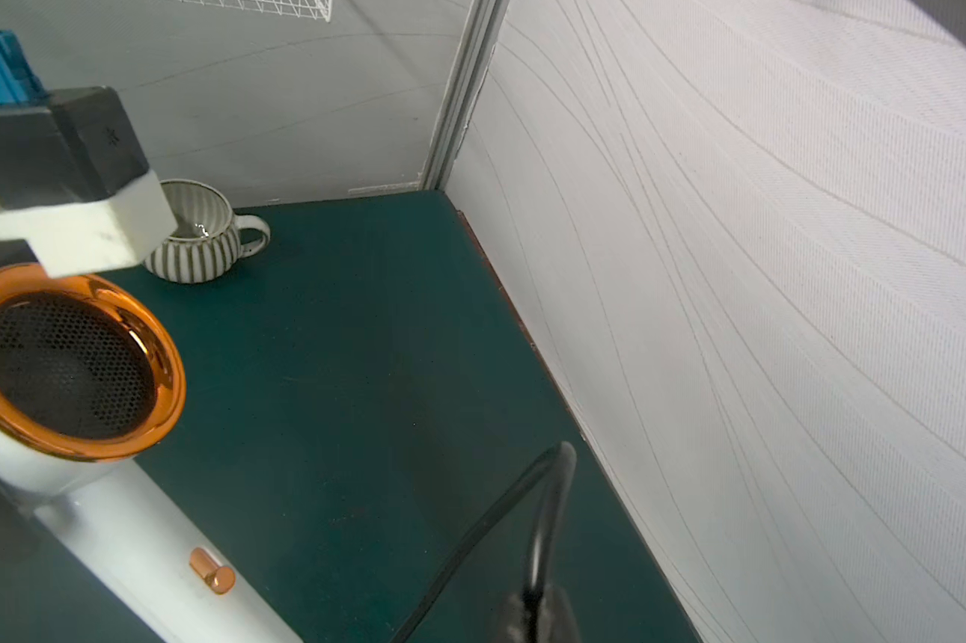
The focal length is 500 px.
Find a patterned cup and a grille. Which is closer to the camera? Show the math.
Patterned cup: at (201, 250), depth ~ 56.2 cm
Grille: at (66, 362), depth ~ 18.4 cm
Comparison: 18.4 < 56.2
Closer: grille
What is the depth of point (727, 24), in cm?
45.9
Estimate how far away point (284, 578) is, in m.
0.47
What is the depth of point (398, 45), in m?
0.66
